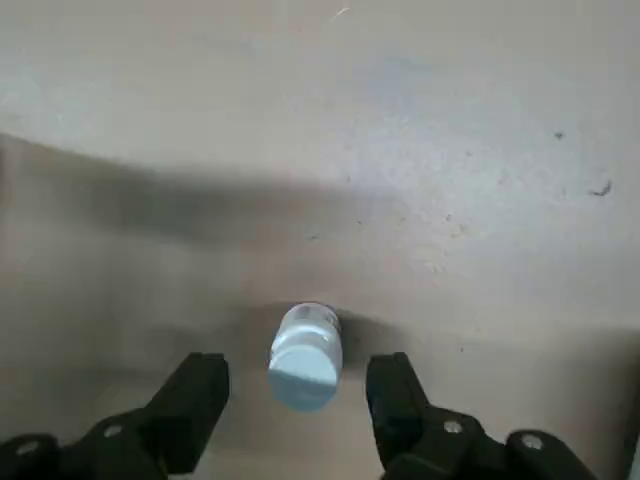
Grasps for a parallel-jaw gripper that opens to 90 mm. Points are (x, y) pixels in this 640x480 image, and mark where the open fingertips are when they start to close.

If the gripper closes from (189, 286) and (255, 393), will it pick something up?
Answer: No

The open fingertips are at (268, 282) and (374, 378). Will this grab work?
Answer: Yes

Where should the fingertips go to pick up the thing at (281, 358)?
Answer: [[253, 338], [363, 355]]

